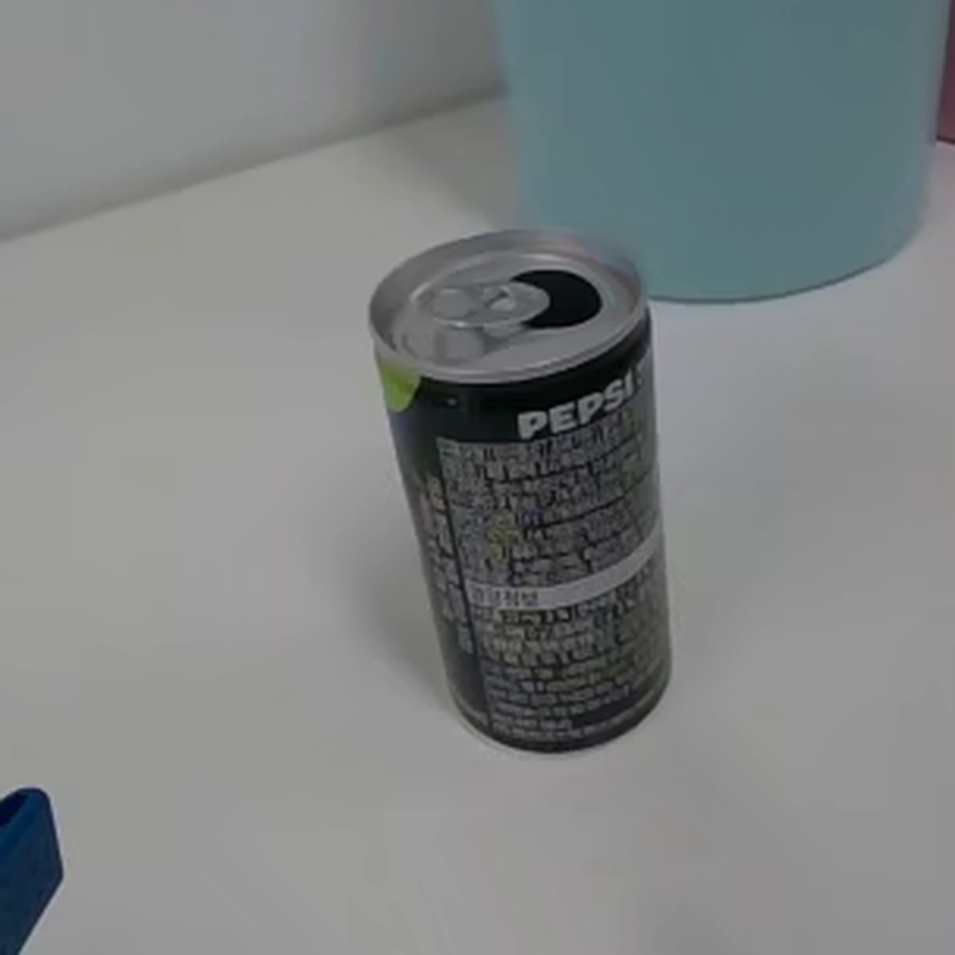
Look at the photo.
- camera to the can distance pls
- 9 inches
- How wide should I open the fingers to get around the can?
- 2 inches
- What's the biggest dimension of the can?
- 4 inches
